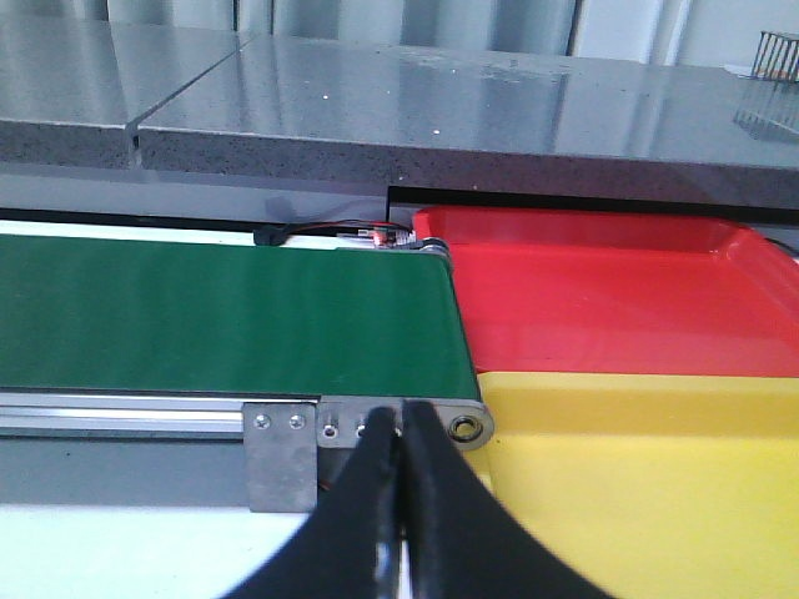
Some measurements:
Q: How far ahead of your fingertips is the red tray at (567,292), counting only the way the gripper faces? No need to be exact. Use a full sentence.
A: Projected onto the approach axis, the distance from the fingertips to the red tray comes to 39 cm.
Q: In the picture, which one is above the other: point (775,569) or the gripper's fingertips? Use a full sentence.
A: In the picture, the gripper's fingertips are above point (775,569).
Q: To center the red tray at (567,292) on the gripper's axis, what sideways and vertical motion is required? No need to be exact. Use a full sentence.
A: To center the red tray at (567,292) on the tool axis, the gripper moves 15 cm to the right and 12 cm down.
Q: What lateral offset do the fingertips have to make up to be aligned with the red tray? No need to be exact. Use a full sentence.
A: For the fingers to line up with the red tray, the hand should shift 15 cm to the right.
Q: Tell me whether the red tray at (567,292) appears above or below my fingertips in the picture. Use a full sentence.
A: In the picture, the red tray at (567,292) is above the fingertips.
